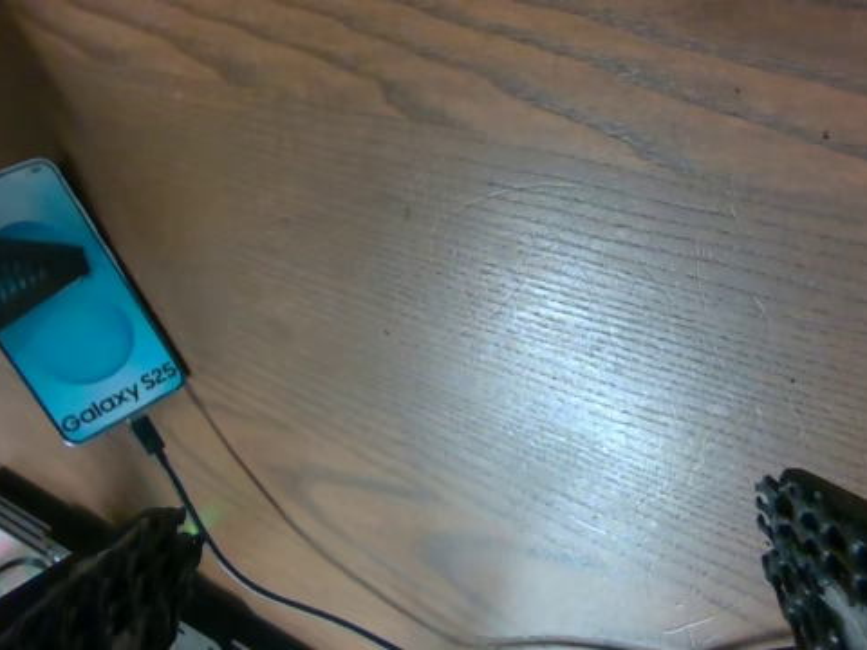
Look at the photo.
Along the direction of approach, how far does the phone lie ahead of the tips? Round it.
around 0.21 m
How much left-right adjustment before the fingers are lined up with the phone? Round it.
left 0.20 m
